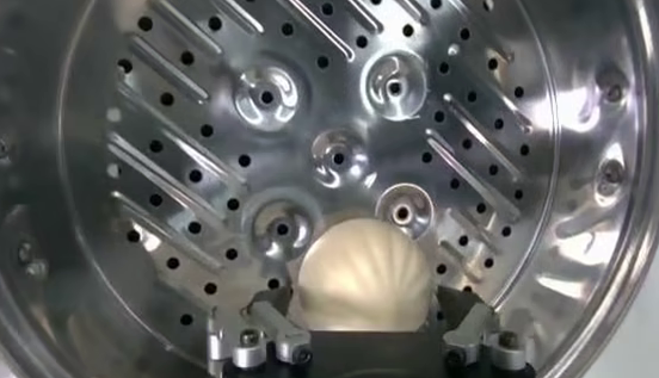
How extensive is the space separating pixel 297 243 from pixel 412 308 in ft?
0.25

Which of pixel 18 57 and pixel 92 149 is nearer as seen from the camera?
pixel 18 57

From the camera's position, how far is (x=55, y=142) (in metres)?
0.18

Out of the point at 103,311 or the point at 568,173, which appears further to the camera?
the point at 568,173

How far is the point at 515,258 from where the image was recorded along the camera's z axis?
0.796 ft

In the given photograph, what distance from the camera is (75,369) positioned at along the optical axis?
0.512 ft

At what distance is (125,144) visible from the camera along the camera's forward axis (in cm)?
20.2

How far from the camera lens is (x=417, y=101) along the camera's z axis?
0.738ft

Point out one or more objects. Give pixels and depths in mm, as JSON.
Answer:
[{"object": "perforated tray", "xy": [344, 112], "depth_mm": 219}]

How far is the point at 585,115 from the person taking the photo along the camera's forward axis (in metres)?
0.21

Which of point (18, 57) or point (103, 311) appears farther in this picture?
point (103, 311)

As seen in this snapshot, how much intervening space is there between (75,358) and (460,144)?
218mm

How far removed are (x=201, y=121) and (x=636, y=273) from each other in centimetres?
23.3

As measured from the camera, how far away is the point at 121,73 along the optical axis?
0.20 meters

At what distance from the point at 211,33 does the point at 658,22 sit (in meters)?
0.21

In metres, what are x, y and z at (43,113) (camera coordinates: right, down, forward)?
(-0.124, -0.032, 0.175)

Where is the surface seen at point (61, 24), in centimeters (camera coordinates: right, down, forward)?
(-11.4, -7.0, 17.4)

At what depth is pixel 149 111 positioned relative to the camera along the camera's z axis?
0.663 feet
